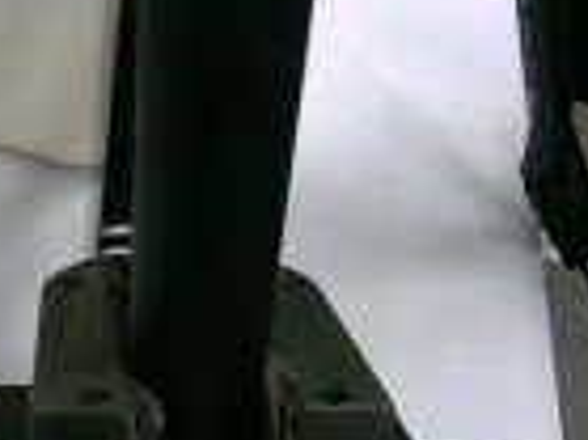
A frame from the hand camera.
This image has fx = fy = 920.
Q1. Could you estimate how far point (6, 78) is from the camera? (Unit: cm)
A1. 25.2cm

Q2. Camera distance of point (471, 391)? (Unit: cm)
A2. 26.7cm

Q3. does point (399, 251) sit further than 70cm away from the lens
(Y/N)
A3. N

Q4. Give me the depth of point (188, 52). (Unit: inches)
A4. 2.8in

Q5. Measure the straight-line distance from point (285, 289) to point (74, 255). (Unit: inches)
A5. 6.2in

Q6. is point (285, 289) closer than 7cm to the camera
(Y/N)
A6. N

